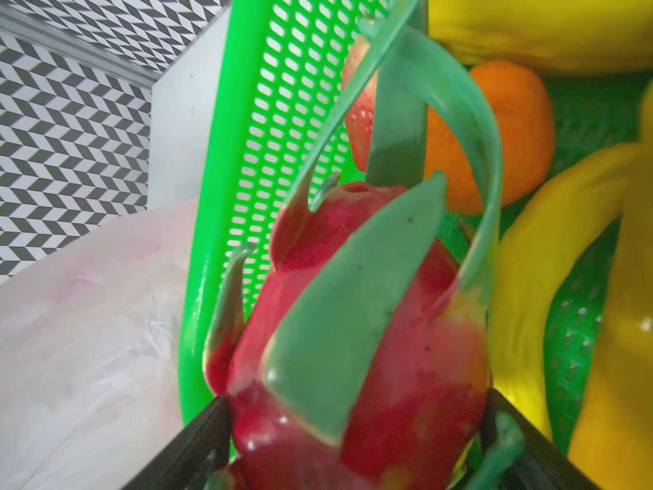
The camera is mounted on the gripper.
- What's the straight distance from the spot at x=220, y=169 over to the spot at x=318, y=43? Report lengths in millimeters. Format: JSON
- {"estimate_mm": 91}
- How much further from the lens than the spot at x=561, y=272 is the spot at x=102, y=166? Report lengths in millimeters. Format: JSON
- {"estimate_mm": 500}
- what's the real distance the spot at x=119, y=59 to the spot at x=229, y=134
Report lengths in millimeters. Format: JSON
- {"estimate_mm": 643}
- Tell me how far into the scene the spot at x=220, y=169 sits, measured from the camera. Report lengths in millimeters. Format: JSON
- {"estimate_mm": 166}
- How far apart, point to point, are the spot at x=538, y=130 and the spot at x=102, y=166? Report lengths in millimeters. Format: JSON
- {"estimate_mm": 763}
